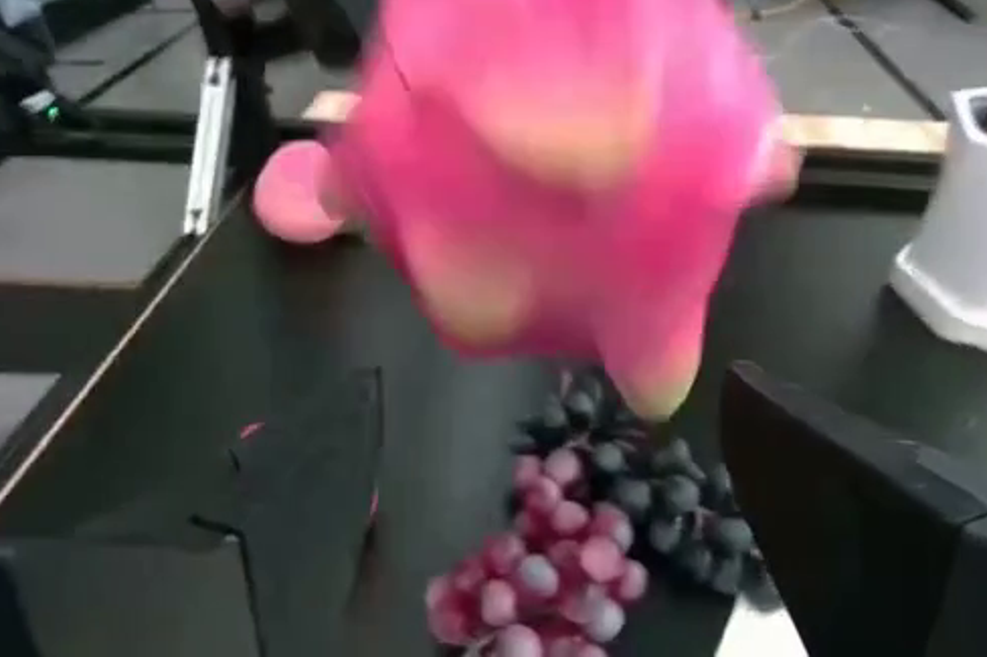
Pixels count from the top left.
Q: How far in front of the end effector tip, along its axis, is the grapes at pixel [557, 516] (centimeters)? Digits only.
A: 14.5
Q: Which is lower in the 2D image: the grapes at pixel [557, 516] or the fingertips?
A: the grapes at pixel [557, 516]
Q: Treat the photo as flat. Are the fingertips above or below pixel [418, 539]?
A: above
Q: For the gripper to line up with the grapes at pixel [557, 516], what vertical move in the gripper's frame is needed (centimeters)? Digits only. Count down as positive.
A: 14.5
